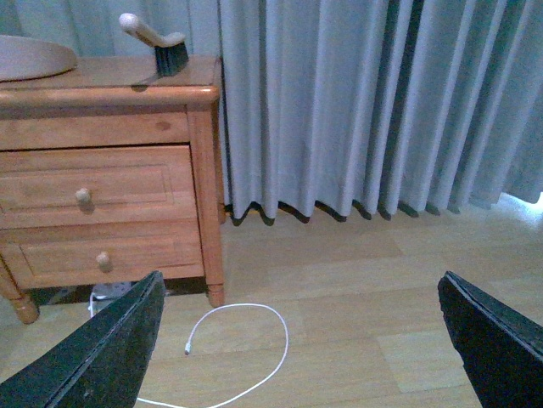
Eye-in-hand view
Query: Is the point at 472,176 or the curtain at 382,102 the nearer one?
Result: The curtain at 382,102.
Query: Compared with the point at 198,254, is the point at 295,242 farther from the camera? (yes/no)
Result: Yes.
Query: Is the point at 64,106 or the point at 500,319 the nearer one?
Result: The point at 500,319.
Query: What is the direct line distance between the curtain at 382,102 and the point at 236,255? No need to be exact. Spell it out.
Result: Sixty centimetres.
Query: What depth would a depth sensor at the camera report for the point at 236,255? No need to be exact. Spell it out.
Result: One hundred three centimetres.
